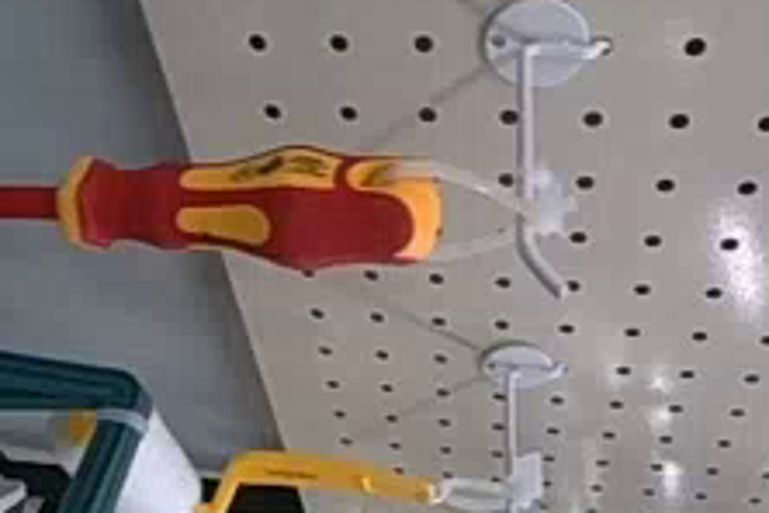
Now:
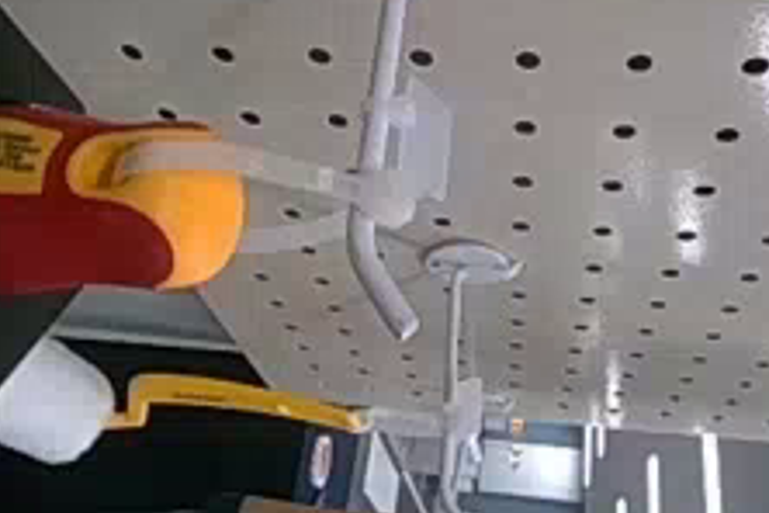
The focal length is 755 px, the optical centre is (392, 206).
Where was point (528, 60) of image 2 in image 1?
[585, 183]
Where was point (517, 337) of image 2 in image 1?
[552, 449]
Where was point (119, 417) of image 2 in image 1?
[203, 507]
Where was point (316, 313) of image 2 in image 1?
[374, 423]
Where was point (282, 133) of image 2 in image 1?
hidden
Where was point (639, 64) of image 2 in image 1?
[664, 186]
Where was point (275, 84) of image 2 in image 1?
hidden
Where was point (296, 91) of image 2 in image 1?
hidden
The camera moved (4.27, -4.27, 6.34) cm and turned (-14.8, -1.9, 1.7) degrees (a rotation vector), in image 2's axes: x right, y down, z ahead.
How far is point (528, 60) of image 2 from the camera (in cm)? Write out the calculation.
Same point in image 1: (585, 183)
Lens distortion: small
With the camera's turn undone = (585, 183) rotated by (14.8, 1.9, -1.7) degrees = (617, -26)
Shift in x = 617 - 528 = 89 px
Pixels from centre = 617 - 392 = 225 px
Depth = (focal length * move right - pixels from centre * move ahead) / shift = (755 * 4.27 - 225 * 6.34) / 89 = (3223.85 - 1426.5) / 89 = 1797.35 / 89 = 20.2 cm
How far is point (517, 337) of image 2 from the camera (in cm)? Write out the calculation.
Same point in image 1: (552, 449)
Lens distortion: small
With the camera's turn undone = (552, 449) rotated by (14.8, 1.9, -1.7) degrees = (574, 242)
Shift in y = 242 - 337 = -95 px
Pixels from centre = 242 - 206 = 36 px
Depth = (focal length * move down - pixels from centre * move ahead) / shift = (755 * (-4.27) - 36 * 6.34) / (-95) = (-3223.85 - 228.24) / (-95) = -3452.09 / (-95) = 36.3 cm
